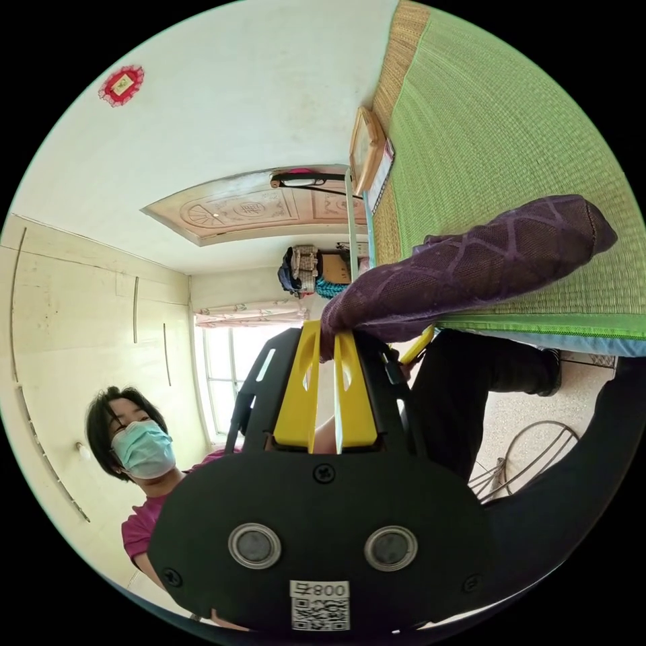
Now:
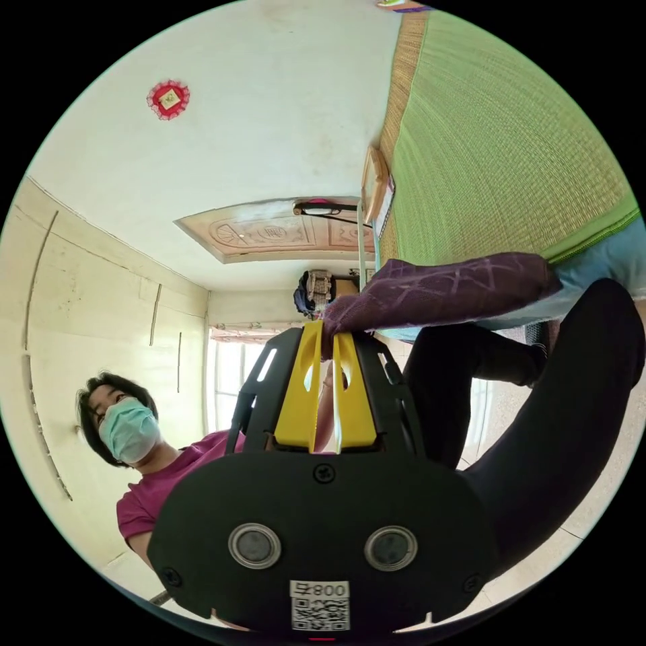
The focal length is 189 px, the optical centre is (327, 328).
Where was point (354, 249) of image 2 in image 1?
[341, 222]
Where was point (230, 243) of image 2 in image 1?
[204, 224]
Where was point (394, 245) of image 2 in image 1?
[393, 224]
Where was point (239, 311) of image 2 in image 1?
[223, 294]
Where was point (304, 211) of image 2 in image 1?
[283, 183]
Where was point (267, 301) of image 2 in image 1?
[251, 281]
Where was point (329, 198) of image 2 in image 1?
[312, 167]
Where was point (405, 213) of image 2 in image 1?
[410, 186]
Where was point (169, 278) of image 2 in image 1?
[145, 268]
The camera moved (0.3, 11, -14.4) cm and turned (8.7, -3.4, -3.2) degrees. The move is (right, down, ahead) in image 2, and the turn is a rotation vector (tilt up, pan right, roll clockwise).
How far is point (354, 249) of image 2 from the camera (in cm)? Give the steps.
In image 1: (341, 222)
Lens distortion: too large to triangulate
Depth by eye ≈ 258.6 cm
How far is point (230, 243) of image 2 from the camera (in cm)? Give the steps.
In image 1: (204, 224)
Lens distortion: too large to triangulate
Depth by eye ≈ 237.3 cm
